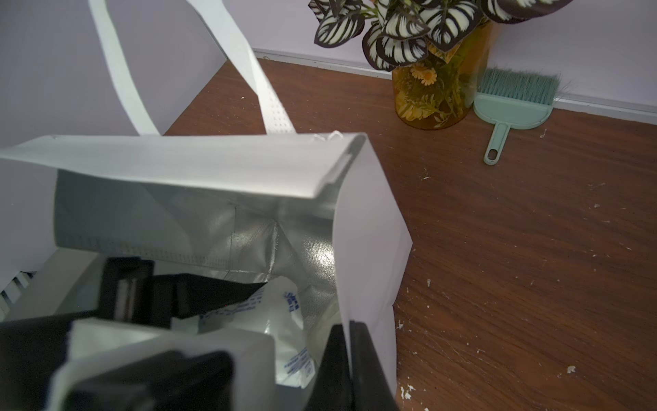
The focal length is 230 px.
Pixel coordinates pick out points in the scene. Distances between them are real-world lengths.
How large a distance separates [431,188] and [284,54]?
517 mm

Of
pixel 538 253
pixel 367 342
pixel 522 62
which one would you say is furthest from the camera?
pixel 522 62

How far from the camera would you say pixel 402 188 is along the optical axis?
396 mm

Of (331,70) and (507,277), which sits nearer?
(507,277)

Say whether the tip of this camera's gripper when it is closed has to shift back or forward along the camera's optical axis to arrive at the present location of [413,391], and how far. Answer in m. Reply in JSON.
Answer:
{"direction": "forward", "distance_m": 0.180}

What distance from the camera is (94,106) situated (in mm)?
512

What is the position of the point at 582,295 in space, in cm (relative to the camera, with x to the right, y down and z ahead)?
(29.6, 10.0, 28.0)

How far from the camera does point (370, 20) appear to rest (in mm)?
259

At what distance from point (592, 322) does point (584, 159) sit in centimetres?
22.8

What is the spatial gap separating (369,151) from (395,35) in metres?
0.165

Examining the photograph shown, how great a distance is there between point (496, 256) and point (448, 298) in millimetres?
88

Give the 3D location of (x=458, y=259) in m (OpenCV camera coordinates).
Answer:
(0.167, 0.069, 0.328)

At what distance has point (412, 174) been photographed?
403 mm

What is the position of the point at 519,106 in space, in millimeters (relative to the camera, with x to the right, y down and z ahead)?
(310, -163, 398)

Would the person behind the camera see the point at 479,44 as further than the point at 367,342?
Yes

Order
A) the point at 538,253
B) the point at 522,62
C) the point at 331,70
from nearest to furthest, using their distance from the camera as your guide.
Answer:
the point at 538,253 < the point at 522,62 < the point at 331,70

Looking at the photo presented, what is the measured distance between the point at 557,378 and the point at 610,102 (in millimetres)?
412

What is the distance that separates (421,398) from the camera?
0.271 meters

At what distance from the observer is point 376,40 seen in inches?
10.07

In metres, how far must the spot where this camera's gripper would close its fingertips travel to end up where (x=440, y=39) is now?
0.243

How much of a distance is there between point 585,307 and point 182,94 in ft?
3.066

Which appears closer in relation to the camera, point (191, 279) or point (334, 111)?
point (191, 279)

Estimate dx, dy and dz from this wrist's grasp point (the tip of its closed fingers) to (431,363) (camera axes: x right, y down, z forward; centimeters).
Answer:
(11.1, 12.8, 18.8)

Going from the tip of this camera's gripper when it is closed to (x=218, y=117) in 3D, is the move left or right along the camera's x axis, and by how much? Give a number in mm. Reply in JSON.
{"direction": "left", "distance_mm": 318}

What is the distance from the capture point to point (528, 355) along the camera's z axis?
26.6 cm

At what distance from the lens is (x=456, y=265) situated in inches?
12.78

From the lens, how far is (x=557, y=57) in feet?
1.214
